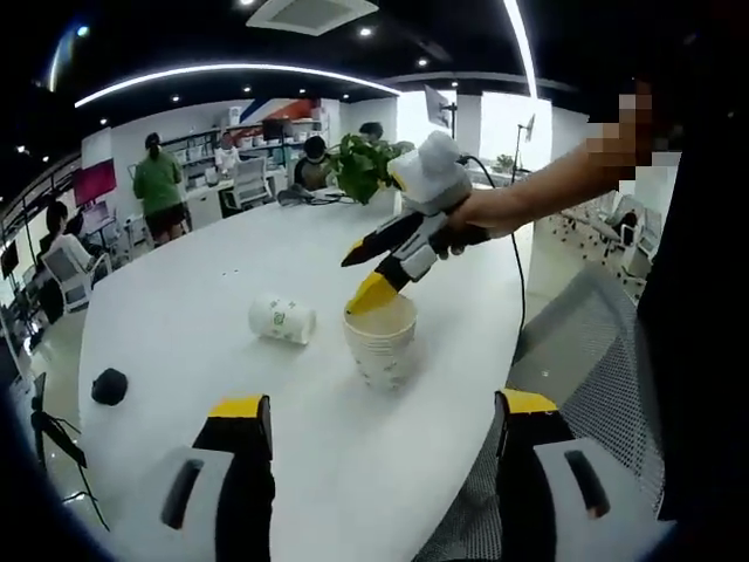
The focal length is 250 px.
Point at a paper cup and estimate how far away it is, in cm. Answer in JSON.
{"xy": [378, 334], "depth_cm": 24.4}
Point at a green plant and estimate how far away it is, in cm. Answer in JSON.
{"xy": [359, 160], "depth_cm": 74.9}
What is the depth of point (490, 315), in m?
0.406
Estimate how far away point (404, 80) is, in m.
4.332
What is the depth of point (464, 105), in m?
4.531
